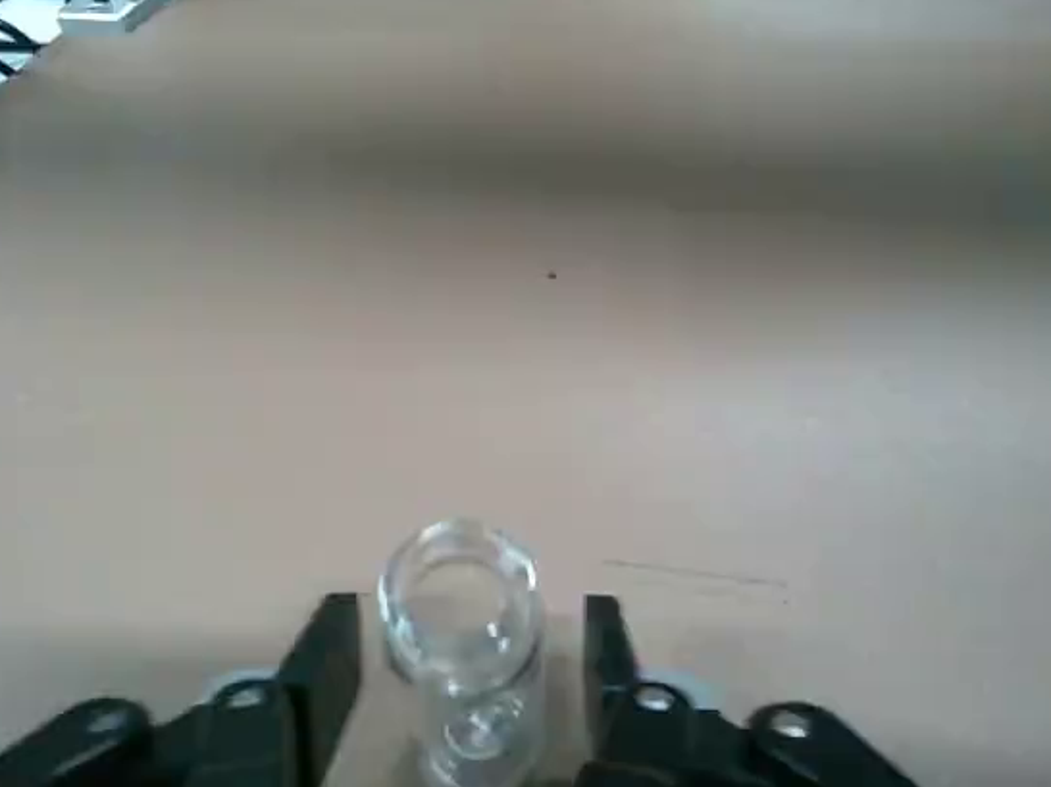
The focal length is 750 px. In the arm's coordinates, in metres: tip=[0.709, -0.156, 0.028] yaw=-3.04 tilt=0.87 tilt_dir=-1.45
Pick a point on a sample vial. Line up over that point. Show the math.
Sample vial: pixel (466, 657)
Spot straight below the gripper: (473, 627)
Offset right in the image ~ 0.002 m
Offset up in the image ~ -0.017 m
Image right, in the arm's axes = (cos(yaw), sin(yaw)) = (cos(-3.04), sin(-3.04)) = (-0.995, -0.101)
Image up, in the arm's axes = (-sin(yaw), cos(yaw)) = (0.101, -0.995)
Move = offset right * image right + offset up * image up = 0.002 * (-0.995, -0.101) + (-0.017) * (0.101, -0.995) = (-0.004, 0.017) m
New position = tip + move = (0.709, -0.156) + (-0.004, 0.017) = (0.705, -0.139) m
Length of the move = sqrt((-0.004)**2 + 0.017**2) = 0.017 m
Lined up already (within 0.02 m)? 0.017 < 0.02, so yes
